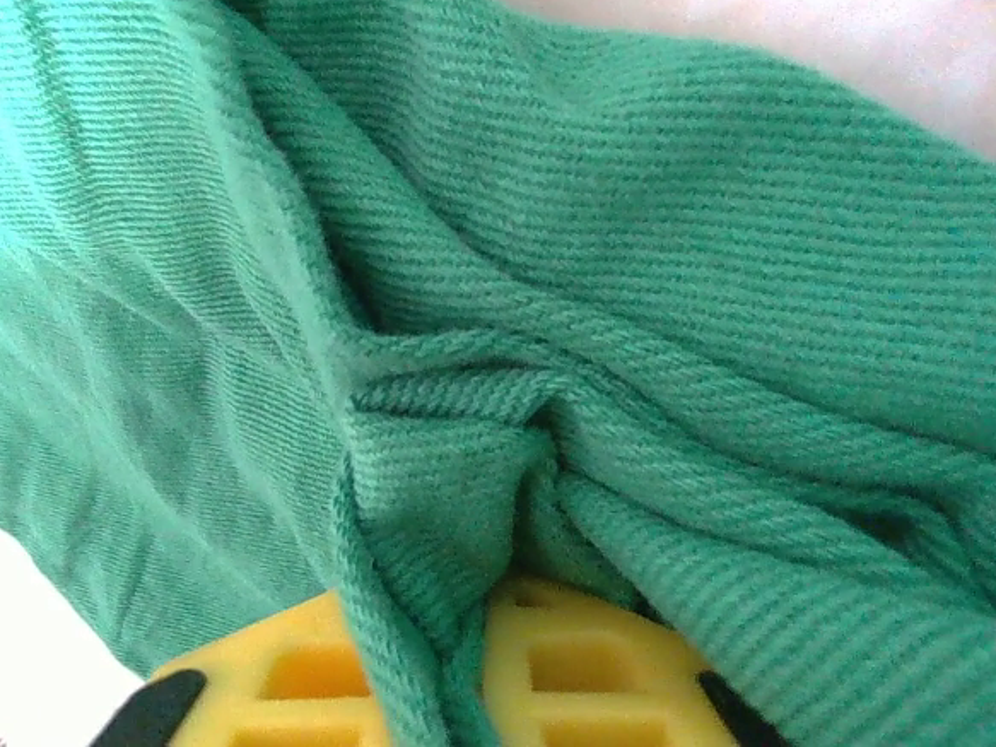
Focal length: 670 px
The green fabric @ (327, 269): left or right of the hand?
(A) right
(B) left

(B)

